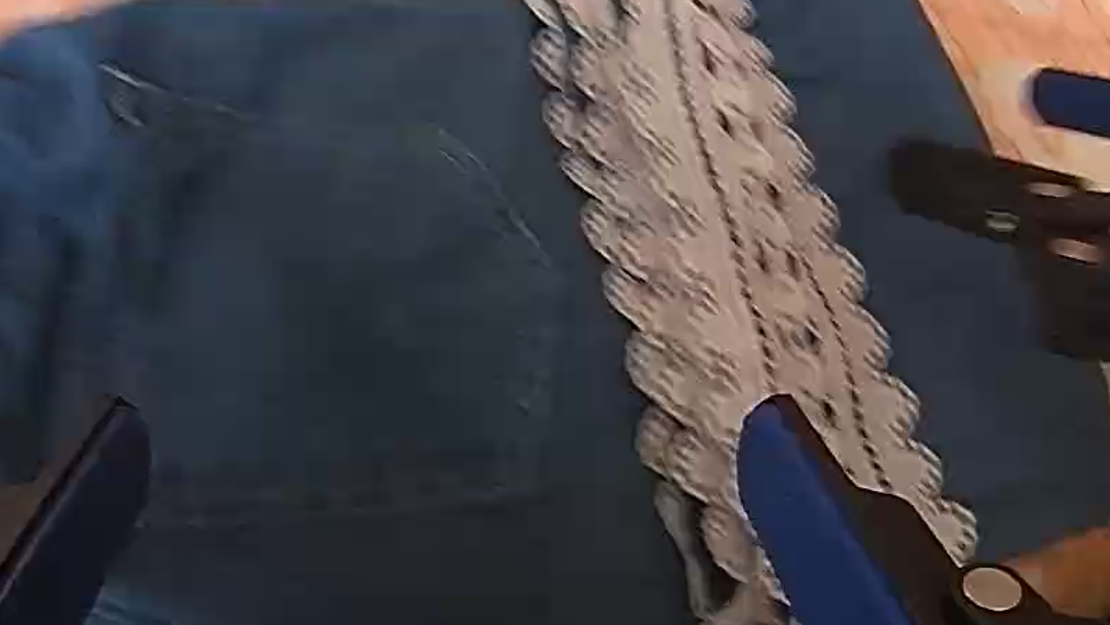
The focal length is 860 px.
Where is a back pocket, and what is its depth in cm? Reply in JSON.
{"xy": [335, 310], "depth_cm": 19.5}
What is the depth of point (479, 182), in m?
0.221
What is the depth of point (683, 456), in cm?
18.9
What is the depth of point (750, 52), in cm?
24.8
